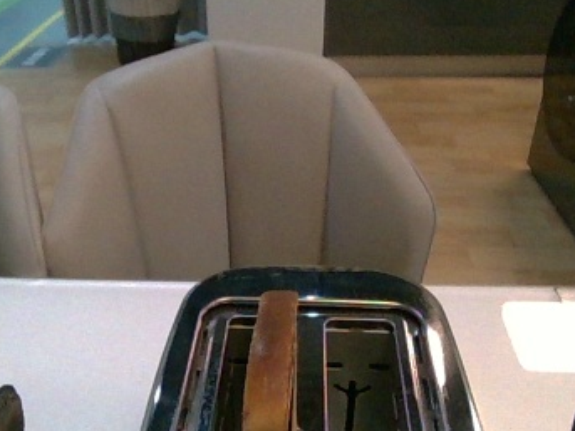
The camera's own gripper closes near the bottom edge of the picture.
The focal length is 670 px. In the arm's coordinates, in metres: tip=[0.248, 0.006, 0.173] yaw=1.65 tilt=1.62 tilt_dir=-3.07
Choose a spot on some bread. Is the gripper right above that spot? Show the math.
Bread: pixel (267, 416)
Where the gripper would land: below the picture
Error right in the picture ≈ 0.000 m
Error up in the picture ≈ 0.136 m
Picture right, in the arm's axes = (cos(yaw), sin(yaw)) = (cos(1.65), sin(1.65)) = (-0.079, 0.997)
Picture up, in the arm's axes = (-sin(yaw), cos(yaw)) = (-0.997, -0.079)
Move = error right * picture right + error up * picture up = 0.000 * (-0.079, 0.997) + 0.136 * (-0.997, -0.079) = (-0.136, -0.011) m
Goal = tip + move = (0.248, 0.006) + (-0.136, -0.011) = (0.112, -0.005) m
Distance to move = sqrt((-0.136)^2 + (-0.011)^2) = 0.136 m
Lined up (within 0.02 m)? 0.136 >= 0.02, so no
